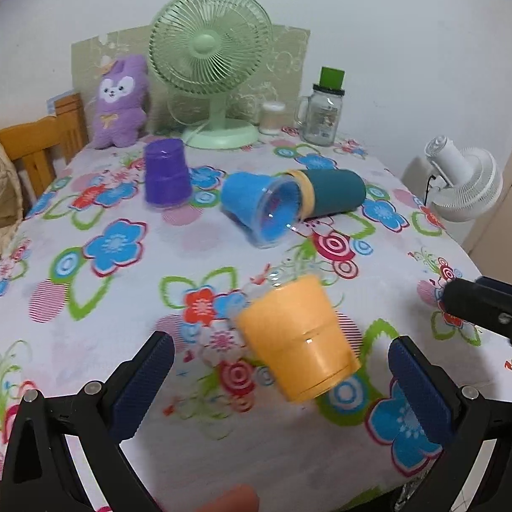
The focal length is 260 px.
(1) How wide must the gripper open to fit around the orange plastic cup at x=289, y=327 in cm? No need to be exact.
Solution: 6 cm
(2) Which is the more faraway one, the orange plastic cup at x=289, y=327 or the green fan?
Solution: the green fan
(3) Distance of the orange plastic cup at x=289, y=327 relative to the purple cup at x=166, y=178 in cm? No need to be exact.
Solution: 24 cm
